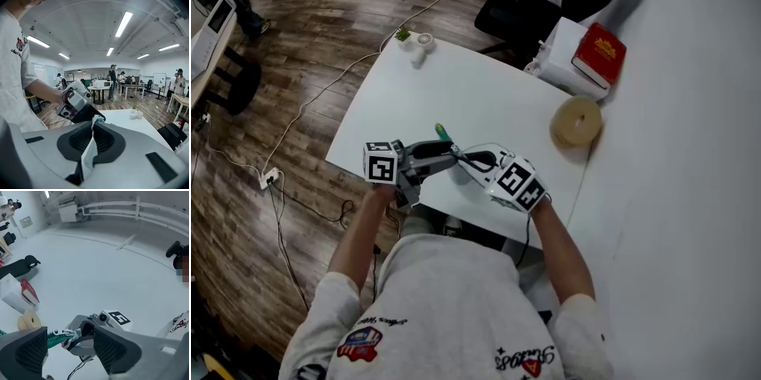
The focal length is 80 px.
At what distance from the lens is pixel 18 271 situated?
26.71 inches

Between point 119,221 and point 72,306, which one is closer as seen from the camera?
point 72,306

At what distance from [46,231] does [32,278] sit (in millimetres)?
2950

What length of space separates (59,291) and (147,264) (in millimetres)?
1005

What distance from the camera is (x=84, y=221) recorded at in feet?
7.979

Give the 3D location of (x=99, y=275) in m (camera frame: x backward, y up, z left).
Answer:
(-0.848, 0.096, -0.048)

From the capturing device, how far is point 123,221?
199.0 cm

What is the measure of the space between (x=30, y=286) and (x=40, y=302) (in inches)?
9.44

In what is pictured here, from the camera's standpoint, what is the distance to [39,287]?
30.81 inches

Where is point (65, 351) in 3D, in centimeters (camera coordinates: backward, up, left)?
(-42.8, -42.8, 16.0)

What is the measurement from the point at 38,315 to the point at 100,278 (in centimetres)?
66.5

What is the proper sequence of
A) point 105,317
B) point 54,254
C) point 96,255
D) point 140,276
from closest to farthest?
point 105,317
point 140,276
point 96,255
point 54,254

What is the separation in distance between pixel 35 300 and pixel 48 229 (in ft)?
12.676

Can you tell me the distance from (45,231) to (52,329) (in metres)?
3.983

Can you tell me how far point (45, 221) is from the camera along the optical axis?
319.9 cm

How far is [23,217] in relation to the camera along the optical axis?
2.288m

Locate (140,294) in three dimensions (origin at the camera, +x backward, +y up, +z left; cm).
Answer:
(-69.1, -7.0, -38.7)

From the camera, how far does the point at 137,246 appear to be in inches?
48.87

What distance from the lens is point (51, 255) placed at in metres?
1.222

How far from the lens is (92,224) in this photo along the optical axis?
2.278m

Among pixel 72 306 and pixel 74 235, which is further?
pixel 74 235

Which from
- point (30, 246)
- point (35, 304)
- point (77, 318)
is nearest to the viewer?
point (77, 318)

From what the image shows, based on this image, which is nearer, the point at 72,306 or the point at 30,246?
the point at 72,306
